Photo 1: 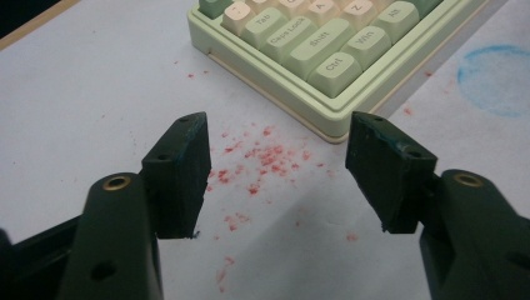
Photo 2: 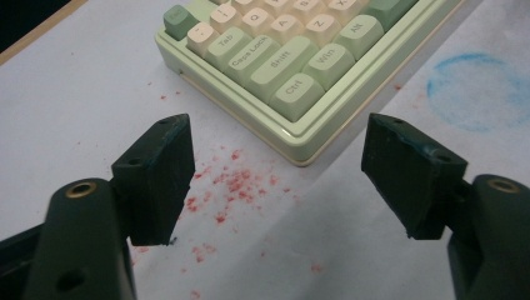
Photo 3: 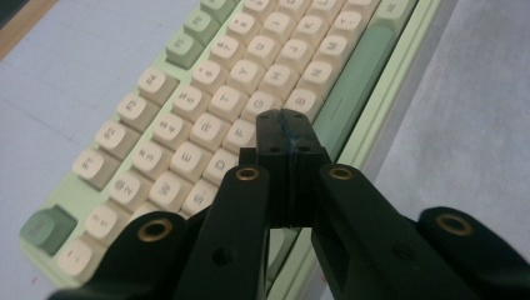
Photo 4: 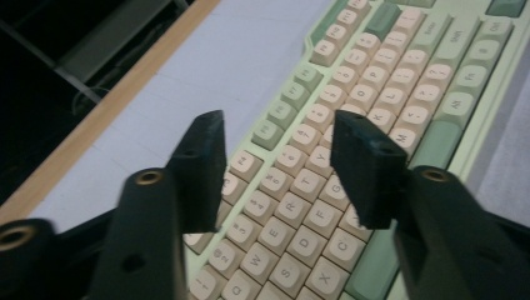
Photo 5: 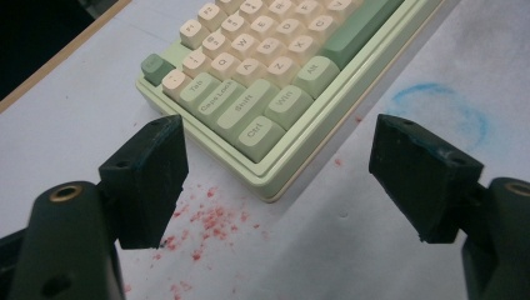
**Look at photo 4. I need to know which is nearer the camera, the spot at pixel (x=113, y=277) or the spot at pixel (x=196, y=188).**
The spot at pixel (x=113, y=277).

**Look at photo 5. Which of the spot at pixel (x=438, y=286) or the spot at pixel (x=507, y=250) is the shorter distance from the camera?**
The spot at pixel (x=507, y=250).

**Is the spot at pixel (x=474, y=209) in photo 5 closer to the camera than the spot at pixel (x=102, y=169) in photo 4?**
Yep.

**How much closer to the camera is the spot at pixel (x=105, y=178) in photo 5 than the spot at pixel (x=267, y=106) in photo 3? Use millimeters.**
78 mm.

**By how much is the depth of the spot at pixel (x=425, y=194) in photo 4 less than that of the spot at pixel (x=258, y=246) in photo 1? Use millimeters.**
108 mm.

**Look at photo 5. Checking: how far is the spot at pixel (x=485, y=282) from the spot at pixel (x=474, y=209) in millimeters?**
18 mm.

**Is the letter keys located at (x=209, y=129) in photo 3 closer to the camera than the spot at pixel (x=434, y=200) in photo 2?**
Nope.

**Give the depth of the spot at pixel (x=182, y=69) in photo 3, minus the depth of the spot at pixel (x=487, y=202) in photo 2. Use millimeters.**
109 mm.

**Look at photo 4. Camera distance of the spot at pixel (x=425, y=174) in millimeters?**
78 mm.

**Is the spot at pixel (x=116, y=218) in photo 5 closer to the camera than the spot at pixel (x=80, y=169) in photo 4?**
Yep.

